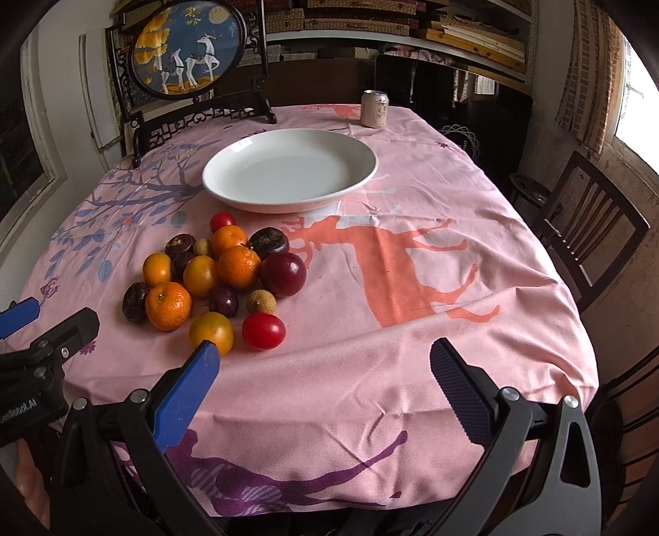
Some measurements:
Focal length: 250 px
> Do you think the point at (400, 315) or the point at (479, 88) is closer to the camera?
point at (400, 315)
> Of the two, the point at (122, 239) and the point at (405, 420), which one is farther back?
point at (122, 239)
> Give me the range from the camera to the point at (225, 149). Answer in m. Round it. Just the number.
0.37
